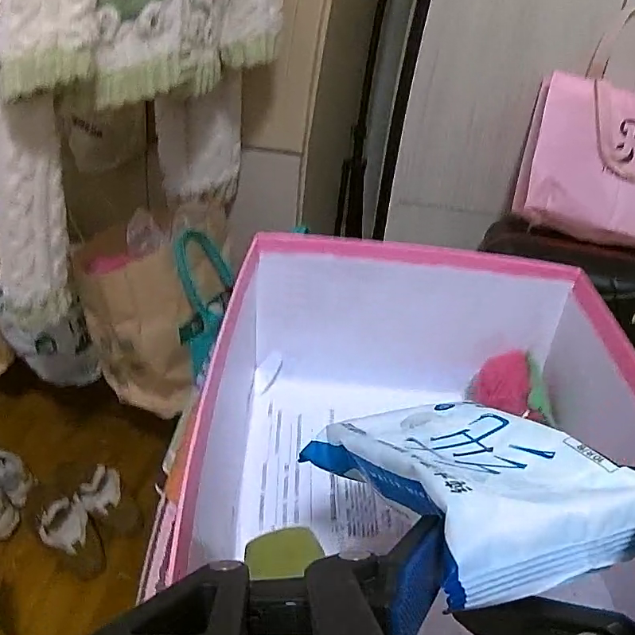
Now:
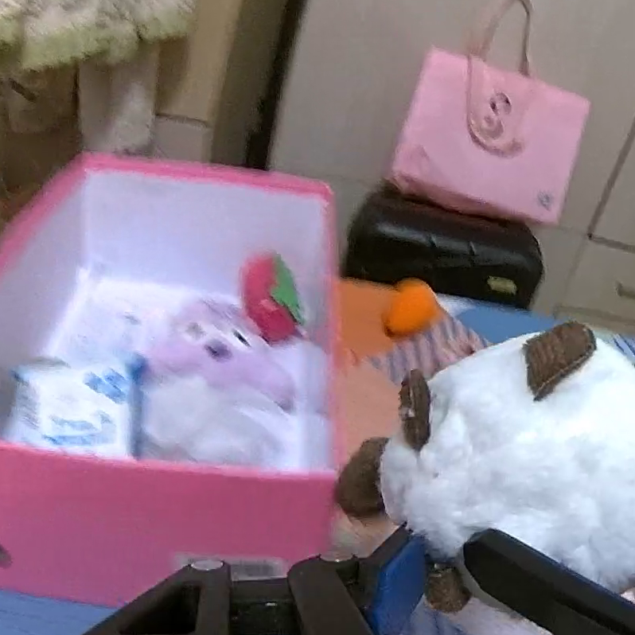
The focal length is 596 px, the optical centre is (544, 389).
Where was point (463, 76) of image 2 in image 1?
[590, 101]
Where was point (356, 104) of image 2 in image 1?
[471, 131]
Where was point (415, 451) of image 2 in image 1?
out of view
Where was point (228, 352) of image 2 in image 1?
hidden
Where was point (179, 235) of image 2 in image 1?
[387, 326]
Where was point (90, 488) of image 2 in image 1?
out of view
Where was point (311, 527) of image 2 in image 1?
out of view
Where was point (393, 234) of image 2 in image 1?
hidden
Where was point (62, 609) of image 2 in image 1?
out of view
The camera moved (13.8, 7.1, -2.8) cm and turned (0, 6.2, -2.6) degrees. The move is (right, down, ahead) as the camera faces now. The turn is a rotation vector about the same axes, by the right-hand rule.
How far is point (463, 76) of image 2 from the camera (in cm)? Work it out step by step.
In image 1: (590, 101)
Lens distortion: too large to triangulate
Estimated depth: about 92.7 cm
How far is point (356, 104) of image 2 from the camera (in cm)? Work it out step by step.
In image 1: (471, 131)
Lens distortion: too large to triangulate
Estimated depth: about 96.9 cm
